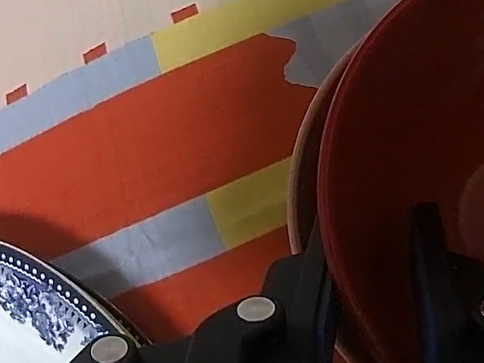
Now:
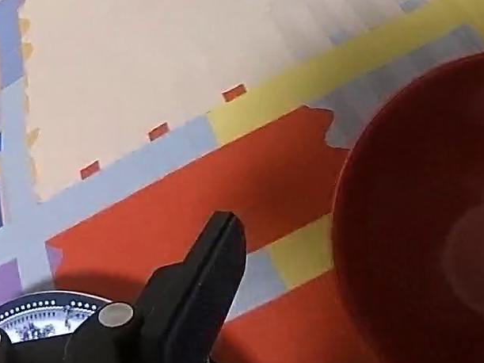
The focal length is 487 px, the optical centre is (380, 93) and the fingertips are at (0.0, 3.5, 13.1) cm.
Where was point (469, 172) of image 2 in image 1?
[474, 108]
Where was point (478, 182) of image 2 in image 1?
out of view
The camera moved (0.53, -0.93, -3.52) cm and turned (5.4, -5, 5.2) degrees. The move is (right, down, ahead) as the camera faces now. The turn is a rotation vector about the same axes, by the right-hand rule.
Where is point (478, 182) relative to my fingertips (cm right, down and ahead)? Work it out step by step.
In image 1: out of view, so can't triangulate
Depth ≈ 18.4 cm
Right of the camera = (x - centre x) · depth / focal length = (478 - 380) · 18.4 / 487 = 3.7 cm
Down from the camera = (y - centre y) · depth / focal length = (182 - 93) · 18.4 / 487 = 3.4 cm
Offset = (right, down, depth) - fingertips = (3.7, 3.4, 18.4) - (0.0, 3.5, 13.1) = (3.7, -0.1, 5.3) cm
Would closing now pinch that exact spot? no
